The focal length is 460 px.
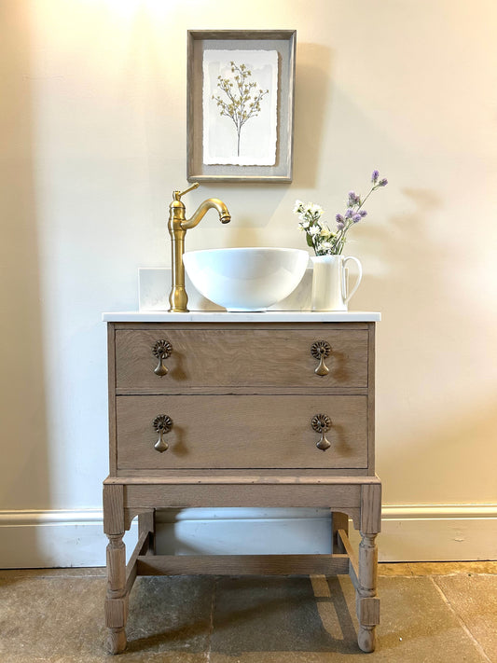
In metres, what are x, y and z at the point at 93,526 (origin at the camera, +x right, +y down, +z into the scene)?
(-0.47, 0.60, 1.41)

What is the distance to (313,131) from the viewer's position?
1380 mm

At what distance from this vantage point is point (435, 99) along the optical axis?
1384 mm

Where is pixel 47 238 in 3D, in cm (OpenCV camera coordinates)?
(-61, -28, 139)

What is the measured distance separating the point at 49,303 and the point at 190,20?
93cm

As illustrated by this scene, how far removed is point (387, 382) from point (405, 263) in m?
0.37

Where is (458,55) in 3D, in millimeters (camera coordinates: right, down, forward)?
(622, -819, 1372)

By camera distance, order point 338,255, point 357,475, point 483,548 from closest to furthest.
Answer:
point 357,475 < point 338,255 < point 483,548

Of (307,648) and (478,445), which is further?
(478,445)

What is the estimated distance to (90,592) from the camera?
50.6 inches

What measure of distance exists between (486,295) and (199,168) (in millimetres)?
961

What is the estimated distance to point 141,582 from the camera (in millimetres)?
1349

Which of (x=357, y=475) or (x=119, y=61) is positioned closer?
(x=357, y=475)

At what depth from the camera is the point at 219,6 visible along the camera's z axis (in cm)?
134

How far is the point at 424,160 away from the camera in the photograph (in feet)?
4.59

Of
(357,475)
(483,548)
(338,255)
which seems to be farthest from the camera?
(483,548)

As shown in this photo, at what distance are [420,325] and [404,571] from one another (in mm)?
742

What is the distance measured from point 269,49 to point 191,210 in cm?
51

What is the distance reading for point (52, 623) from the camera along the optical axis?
3.80 feet

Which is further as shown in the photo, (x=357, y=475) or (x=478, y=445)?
(x=478, y=445)

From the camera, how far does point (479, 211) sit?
4.64ft

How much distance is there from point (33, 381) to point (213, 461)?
709 millimetres

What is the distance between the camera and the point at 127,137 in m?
1.37
